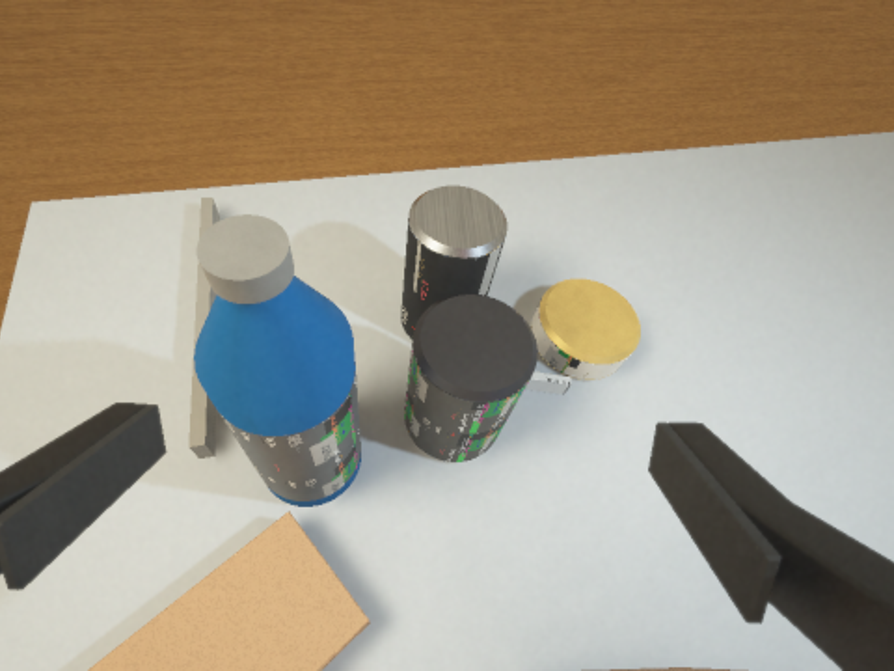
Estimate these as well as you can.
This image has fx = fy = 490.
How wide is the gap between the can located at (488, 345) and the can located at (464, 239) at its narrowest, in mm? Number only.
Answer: 19
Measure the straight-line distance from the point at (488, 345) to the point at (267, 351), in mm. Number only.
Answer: 134
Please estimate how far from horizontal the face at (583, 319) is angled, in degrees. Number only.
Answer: 0
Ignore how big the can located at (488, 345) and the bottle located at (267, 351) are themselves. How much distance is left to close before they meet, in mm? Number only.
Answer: 35
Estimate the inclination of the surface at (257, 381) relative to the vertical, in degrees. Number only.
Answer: 27
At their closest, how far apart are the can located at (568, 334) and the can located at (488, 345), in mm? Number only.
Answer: 56
